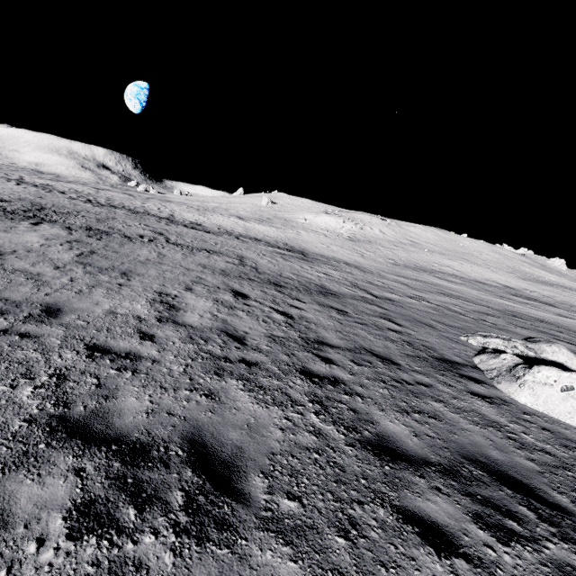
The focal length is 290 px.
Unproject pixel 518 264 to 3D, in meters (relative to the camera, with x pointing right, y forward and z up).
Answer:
(45.79, 57.12, 4.73)

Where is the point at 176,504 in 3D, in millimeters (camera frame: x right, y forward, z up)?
(-1071, 2775, -2086)

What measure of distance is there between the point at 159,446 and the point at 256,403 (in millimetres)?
1617

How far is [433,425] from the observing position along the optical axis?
510 cm

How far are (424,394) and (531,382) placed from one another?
9.64 feet

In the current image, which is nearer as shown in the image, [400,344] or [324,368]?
[324,368]

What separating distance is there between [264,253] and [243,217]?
101ft

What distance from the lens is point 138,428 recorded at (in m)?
3.68

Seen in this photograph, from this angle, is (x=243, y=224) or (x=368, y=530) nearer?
(x=368, y=530)

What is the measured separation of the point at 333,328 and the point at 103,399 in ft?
22.2

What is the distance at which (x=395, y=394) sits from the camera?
5.95m

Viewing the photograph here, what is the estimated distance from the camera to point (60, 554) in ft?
7.25

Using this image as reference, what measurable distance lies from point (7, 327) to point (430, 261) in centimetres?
4604

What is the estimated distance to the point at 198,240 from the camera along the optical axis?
22609 mm

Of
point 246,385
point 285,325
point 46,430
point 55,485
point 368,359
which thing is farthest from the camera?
point 285,325

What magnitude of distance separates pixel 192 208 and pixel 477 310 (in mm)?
48168

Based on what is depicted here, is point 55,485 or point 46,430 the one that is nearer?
point 55,485

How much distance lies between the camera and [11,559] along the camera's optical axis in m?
2.12

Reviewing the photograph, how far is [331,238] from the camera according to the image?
46906 mm

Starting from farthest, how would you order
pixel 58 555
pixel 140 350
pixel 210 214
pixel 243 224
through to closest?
pixel 210 214 → pixel 243 224 → pixel 140 350 → pixel 58 555

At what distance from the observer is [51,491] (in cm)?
267

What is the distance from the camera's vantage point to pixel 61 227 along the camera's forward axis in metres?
16.3

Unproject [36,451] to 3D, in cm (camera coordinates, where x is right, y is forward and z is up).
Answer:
(-268, 307, -174)
